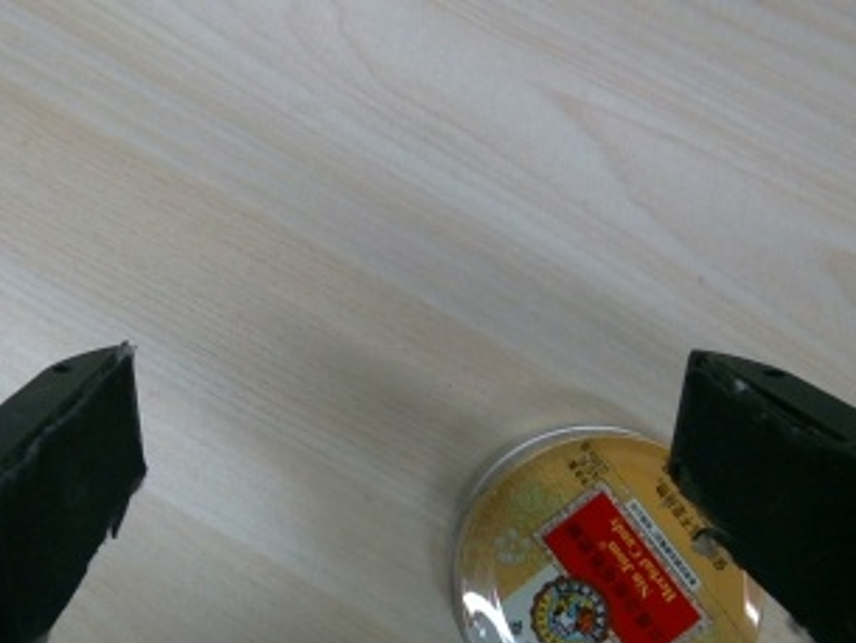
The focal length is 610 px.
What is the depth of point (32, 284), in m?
0.168
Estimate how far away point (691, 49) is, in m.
0.170
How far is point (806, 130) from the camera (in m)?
0.168
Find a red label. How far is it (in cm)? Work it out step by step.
Position in the image: (596, 543)
Edge pixels: (601, 592), (652, 553)
Apparent span = sqrt((652 - 601)**2 + (592 - 553)**2) = 64 px
Actual span ~ 1.5 cm
Depth = focal length * actual span / apparent span = 610 * 1.5 / 64 = 14.3 cm
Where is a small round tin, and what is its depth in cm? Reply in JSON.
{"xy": [593, 593], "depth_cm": 13.8}
